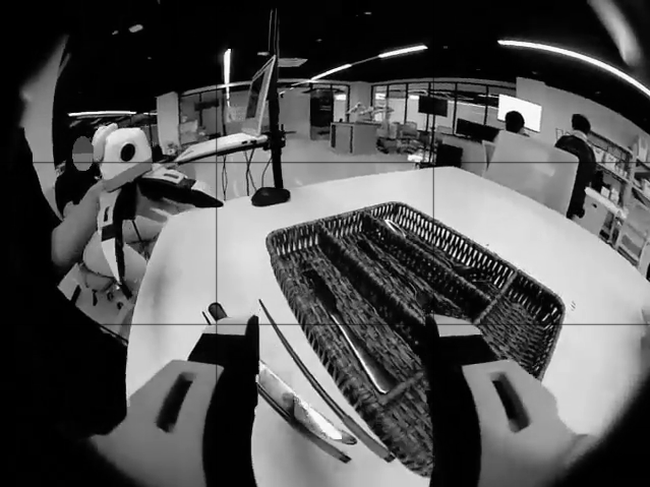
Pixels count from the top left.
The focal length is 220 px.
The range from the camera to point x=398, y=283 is 0.27 m.
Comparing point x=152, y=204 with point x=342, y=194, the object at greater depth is point x=342, y=194.
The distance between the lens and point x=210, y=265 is 0.32 m.
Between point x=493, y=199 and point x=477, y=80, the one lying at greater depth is point x=477, y=80.
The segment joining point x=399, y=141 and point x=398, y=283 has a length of 4.91 m.
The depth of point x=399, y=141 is 4.29 m.
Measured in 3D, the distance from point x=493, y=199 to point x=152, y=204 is 0.93 m.
